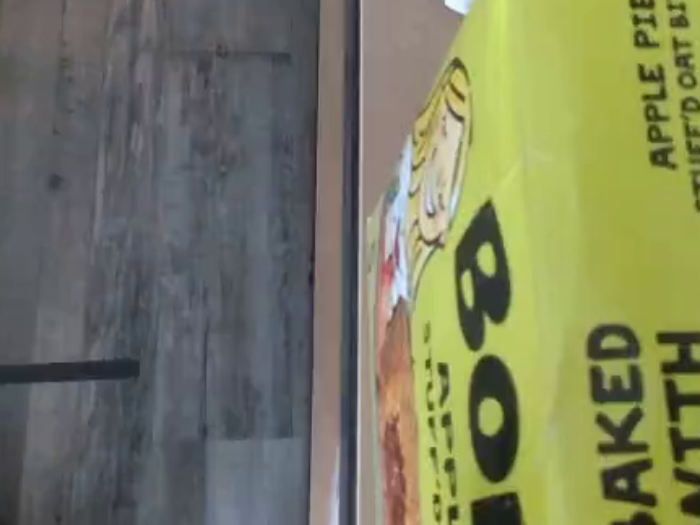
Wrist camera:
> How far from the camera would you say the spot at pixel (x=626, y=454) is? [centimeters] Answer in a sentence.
The camera is separated from the spot at pixel (x=626, y=454) by 13 centimeters.
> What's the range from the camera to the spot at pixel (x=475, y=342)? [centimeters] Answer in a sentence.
The distance between the lens and the spot at pixel (x=475, y=342) is 15 centimeters.
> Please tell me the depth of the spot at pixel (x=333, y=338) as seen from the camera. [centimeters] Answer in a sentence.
By my estimate, the spot at pixel (x=333, y=338) is 95 centimeters from the camera.
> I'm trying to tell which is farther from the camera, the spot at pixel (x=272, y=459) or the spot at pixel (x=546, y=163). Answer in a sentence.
In this photo, of the spot at pixel (x=272, y=459) and the spot at pixel (x=546, y=163), the more distant one is the spot at pixel (x=272, y=459).
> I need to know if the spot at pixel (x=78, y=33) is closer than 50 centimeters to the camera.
No.
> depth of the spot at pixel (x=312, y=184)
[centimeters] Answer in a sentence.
The spot at pixel (x=312, y=184) lies at roughly 106 centimeters from the camera.
